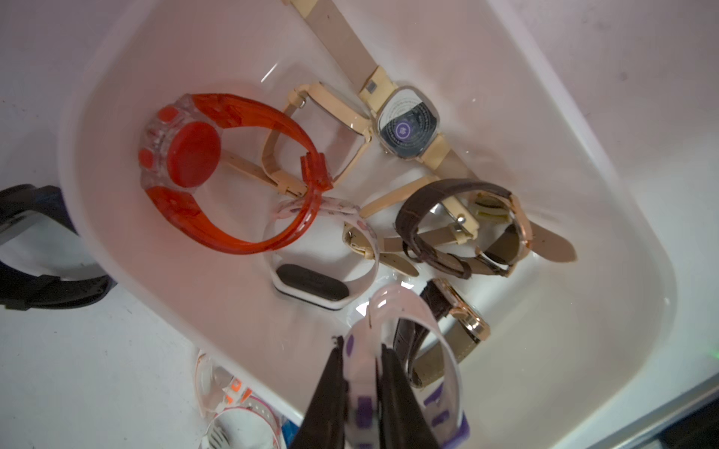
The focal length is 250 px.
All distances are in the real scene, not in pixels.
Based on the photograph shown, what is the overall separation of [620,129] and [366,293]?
0.625 feet

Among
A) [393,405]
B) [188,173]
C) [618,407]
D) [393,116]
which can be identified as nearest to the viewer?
[393,405]

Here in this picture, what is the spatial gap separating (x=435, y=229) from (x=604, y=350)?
0.11m

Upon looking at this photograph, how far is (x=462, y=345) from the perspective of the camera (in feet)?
0.57

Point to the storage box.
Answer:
(544, 147)

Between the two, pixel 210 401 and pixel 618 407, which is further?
pixel 618 407

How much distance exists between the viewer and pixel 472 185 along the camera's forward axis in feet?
0.41

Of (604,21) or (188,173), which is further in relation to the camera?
(604,21)

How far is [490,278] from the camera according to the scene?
0.572ft

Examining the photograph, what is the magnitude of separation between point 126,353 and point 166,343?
0.03m

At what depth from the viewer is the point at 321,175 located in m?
0.13

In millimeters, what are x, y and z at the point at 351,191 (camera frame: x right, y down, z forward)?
(-5, -17, 153)

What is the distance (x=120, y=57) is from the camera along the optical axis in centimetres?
8.1

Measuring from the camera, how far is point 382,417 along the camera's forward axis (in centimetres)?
7.2

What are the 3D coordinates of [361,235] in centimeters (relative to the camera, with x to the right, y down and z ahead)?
(0.1, 0.8, 15.3)

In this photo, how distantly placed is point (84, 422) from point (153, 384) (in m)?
0.06

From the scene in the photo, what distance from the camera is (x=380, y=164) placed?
150mm

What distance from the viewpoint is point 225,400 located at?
0.18 m
